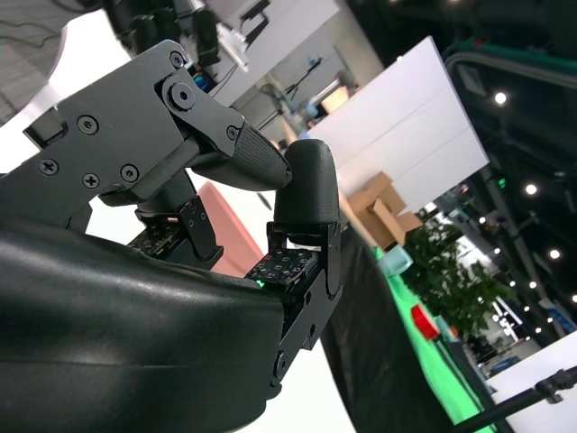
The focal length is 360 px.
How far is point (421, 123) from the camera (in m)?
2.426
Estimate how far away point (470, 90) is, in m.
4.223
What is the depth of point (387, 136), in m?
2.444
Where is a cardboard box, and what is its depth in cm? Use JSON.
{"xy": [377, 205], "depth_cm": 227.3}
